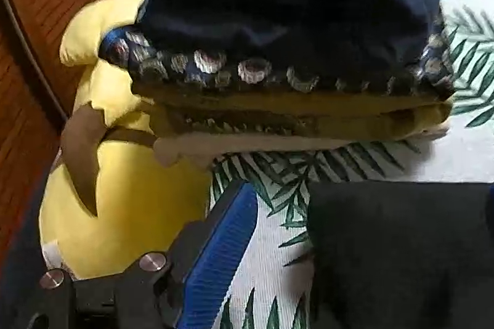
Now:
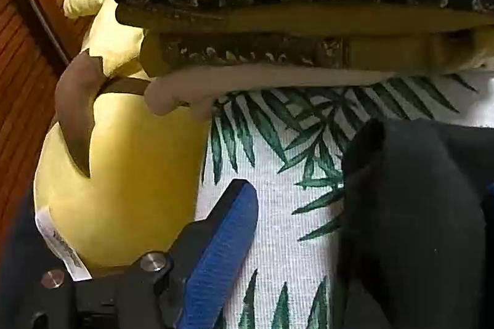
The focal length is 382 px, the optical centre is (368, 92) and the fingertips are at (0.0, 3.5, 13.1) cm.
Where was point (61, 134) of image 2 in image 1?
[67, 176]
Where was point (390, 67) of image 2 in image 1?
[351, 136]
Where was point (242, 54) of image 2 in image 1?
[236, 126]
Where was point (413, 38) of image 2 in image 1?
[367, 116]
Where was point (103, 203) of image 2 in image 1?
[108, 238]
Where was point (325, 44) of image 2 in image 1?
[300, 120]
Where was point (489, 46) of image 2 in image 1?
[427, 119]
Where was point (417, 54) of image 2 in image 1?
[371, 127]
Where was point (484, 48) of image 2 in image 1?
[423, 121]
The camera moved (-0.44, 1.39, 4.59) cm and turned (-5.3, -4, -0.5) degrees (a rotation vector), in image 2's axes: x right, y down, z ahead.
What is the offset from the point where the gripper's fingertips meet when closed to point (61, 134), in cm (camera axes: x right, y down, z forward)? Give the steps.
In image 1: (67, 176)
Lens distortion: too large to triangulate
Estimated depth ≈ 22.1 cm
Right of the camera ≈ -23.5 cm
Down from the camera ≈ 3.2 cm
Offset = (right, down, depth) - fingertips = (-23.5, 3.2, 22.1) - (0.0, 3.5, 13.1) = (-23.5, -0.3, 9.0) cm
Between the fingers? no
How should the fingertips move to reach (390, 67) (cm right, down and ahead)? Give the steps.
In image 1: (351, 136)
Lens distortion: small
Without the rotation = (351, 136) rotated by (5.3, 4, 0.5) degrees = (377, 100)
Parallax in y = 100 - 67 = 33 px
Pixels from centre = 100 - 92 = 8 px
Depth = (focal length · move down - pixels from centre · move ahead) / parallax = (382 · 1.39 - 8 · 4.59) / 33 = (530.98 - 36.72) / 33 = 494.26 / 33 = 15.0 cm
Right of the camera = (x - centre x) · depth / focal length = (390 - 368) · 15.0 / 382 = 0.9 cm
Down from the camera = (y - centre y) · depth / focal length = (67 - 92) · 15.0 / 382 = -1.0 cm
Offset = (right, down, depth) - fingertips = (0.9, -1.0, 15.0) - (0.0, 3.5, 13.1) = (0.9, -4.5, 1.9) cm
Between the fingers? no
